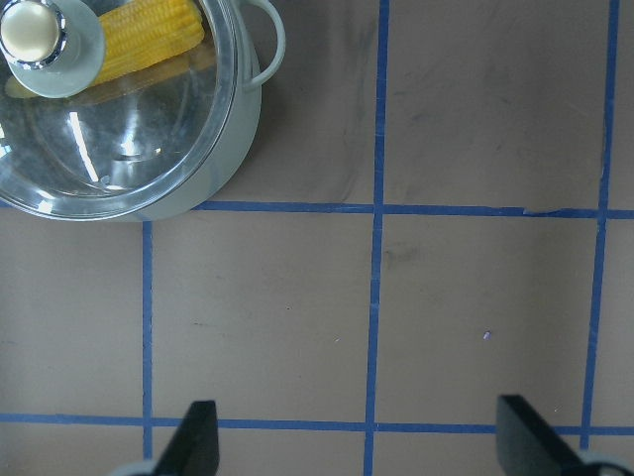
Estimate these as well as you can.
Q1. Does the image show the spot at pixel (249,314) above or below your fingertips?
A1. Above.

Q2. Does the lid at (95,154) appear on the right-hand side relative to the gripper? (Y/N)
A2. N.

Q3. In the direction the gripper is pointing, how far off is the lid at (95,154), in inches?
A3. Around 10.5 inches.

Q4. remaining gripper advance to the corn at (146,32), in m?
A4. Around 0.237 metres.

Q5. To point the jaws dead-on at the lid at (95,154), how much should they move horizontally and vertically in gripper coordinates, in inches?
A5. Left by 8.5 inches, up by 4.3 inches.

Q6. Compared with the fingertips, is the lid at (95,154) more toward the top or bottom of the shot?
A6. Top.

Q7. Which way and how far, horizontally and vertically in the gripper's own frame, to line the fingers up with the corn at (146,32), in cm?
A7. Left by 15.5 centimetres, up by 20.7 centimetres.

